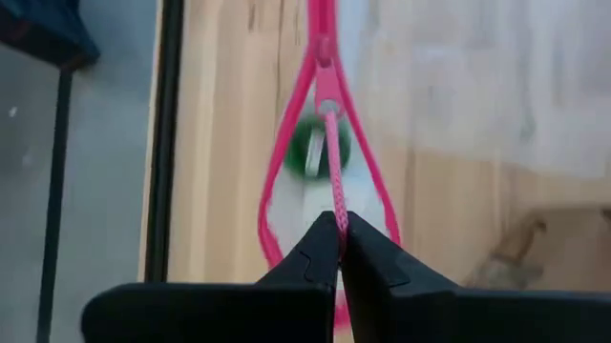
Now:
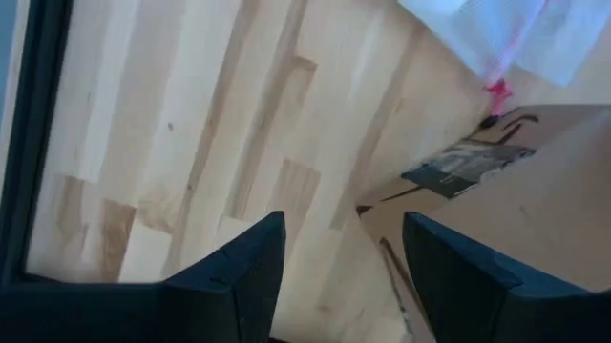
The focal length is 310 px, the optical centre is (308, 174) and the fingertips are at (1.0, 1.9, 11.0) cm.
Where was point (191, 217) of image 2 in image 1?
out of view
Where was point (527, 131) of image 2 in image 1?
[538, 242]
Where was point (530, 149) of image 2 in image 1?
[539, 268]
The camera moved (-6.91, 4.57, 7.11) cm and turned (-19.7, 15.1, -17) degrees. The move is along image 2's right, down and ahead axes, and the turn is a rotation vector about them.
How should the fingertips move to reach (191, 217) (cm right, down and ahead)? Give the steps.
Match in image 1: out of view, so can't triangulate
Depth by eye ≈ 33.1 cm
Right of the camera ≈ -12.6 cm
Down from the camera ≈ 4.7 cm
Offset = (right, down, depth) − fingertips = (-12.6, 4.7, 33.1) − (1.0, 1.9, 11.0) = (-13.6, 2.8, 22.1) cm
Between the fingers? no
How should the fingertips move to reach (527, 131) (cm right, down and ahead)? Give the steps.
Match in image 1: (538, 242)
Lens distortion: small
Without the rotation = (538, 242) rotated by (19.7, -15.1, 17) degrees = (415, 176)
Disparity in x = 415 − 527 = -112 px
Pixels from centre = 415 − 308 = 107 px
Depth = (focal length × move right − pixels from centre × move ahead) / disparity = (310 × (-6.91) − 107 × 7.11) / (-112) = (-2142.1 − 760.77) / (-112) = -2902.87 / (-112) = 25.9 cm
Right of the camera ≈ 18.5 cm
Down from the camera ≈ -3.7 cm
Offset = (right, down, depth) − fingertips = (18.5, -3.7, 25.9) − (1.0, 1.9, 11.0) = (17.5, -5.6, 14.9) cm
Between the fingers? no
